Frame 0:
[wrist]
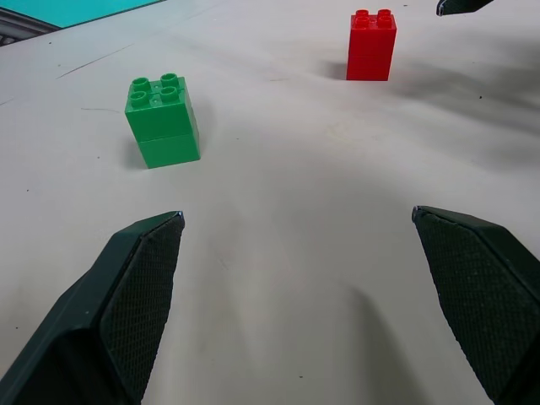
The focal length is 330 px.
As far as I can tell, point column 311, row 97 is 239 mm from the camera.
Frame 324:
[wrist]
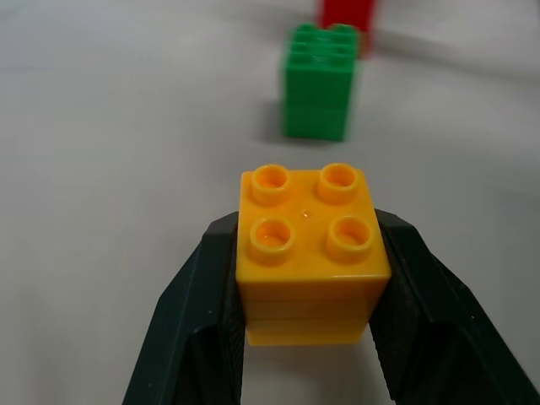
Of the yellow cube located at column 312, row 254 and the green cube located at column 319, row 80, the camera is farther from the green cube.
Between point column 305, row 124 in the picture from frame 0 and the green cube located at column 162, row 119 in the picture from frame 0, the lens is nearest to the green cube located at column 162, row 119 in the picture from frame 0.
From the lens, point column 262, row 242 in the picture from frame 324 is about 73 mm away.
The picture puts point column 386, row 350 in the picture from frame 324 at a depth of 73 mm.
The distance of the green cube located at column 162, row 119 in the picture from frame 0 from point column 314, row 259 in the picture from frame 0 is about 104 mm.
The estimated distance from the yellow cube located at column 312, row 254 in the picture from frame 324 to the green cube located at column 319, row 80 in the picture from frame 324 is 90 mm.
